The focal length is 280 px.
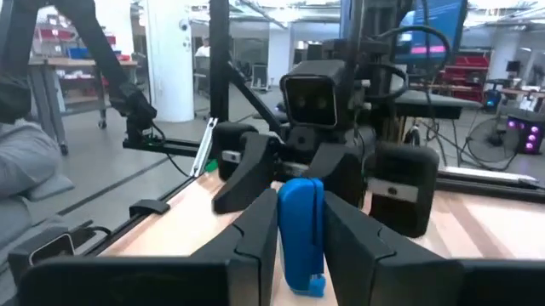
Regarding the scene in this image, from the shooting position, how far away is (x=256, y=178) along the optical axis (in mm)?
207

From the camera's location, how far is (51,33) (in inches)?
129.75

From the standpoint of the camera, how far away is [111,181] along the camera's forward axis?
237.4 cm

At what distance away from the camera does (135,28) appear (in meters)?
4.240

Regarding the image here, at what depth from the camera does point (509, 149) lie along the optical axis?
352.6 centimetres

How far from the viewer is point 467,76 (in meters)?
4.366

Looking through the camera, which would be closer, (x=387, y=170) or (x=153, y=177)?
(x=387, y=170)

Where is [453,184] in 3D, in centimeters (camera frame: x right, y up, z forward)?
(38.7, -6.3, 59.1)

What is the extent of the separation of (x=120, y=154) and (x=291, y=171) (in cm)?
327.7

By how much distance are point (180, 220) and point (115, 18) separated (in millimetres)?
4631

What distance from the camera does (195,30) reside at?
14.522 feet

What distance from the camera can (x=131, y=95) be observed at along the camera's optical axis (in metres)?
0.715

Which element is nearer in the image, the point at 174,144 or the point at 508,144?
the point at 174,144

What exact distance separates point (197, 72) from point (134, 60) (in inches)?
38.06

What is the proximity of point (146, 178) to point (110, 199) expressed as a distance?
417mm

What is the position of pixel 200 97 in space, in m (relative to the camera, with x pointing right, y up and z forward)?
(-1.280, 1.015, 4.895)

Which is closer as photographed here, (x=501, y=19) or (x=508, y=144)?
(x=508, y=144)

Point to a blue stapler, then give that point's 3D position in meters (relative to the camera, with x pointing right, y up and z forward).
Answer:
[300, 234], at (0.009, -0.028, 0.096)
